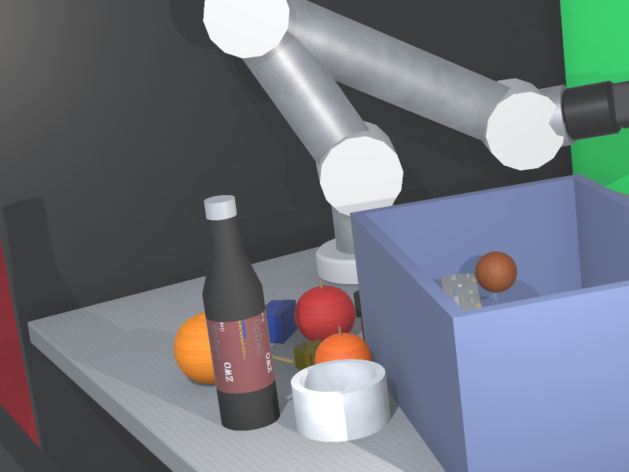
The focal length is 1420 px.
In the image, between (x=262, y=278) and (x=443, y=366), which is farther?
(x=262, y=278)

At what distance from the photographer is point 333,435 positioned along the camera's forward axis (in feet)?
4.447

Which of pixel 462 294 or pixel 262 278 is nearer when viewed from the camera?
pixel 462 294

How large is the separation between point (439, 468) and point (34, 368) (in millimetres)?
758

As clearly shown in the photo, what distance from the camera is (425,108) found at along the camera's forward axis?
1.855m

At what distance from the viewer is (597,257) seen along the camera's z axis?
150.4 cm

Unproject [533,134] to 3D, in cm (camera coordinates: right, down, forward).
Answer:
(29.0, -13.5, 187.6)

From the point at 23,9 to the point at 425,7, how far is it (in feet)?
1.917

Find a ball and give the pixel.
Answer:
(496, 271)

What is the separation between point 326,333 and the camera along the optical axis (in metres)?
1.596

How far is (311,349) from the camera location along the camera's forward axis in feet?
5.097

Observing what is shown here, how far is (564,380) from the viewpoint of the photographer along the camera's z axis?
1.179 m

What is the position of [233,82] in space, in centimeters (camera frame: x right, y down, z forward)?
(-10.9, -20.7, 191.1)

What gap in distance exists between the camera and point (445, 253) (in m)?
1.526

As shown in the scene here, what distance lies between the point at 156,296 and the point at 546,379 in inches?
31.93

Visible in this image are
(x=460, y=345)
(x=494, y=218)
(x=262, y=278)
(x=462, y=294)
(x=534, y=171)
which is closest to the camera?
(x=460, y=345)

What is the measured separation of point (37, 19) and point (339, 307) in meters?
0.544

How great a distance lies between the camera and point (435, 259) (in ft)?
5.003
